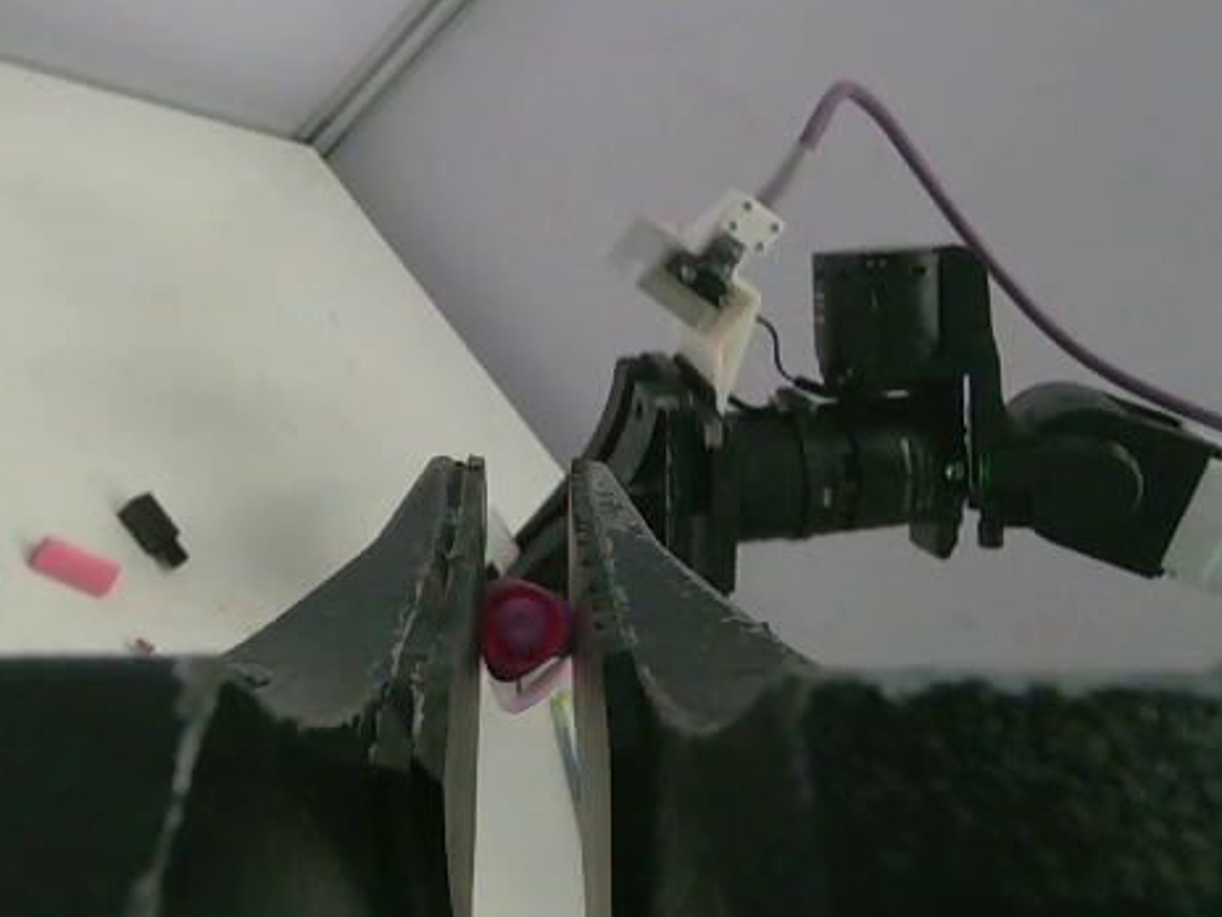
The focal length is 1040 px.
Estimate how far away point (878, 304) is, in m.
0.401
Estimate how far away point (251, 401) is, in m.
0.569
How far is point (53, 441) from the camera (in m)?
0.437
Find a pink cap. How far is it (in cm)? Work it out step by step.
Position in the image: (82, 570)
Endpoints: (34, 548), (113, 583)
Span in the image = sqrt((113 - 34)^2 + (583 - 548)^2) = 86 px
Physical span: about 3.2 cm
Depth = focal length * physical span / span in the image = 1040 * 3.2 / 86 = 38.7 cm
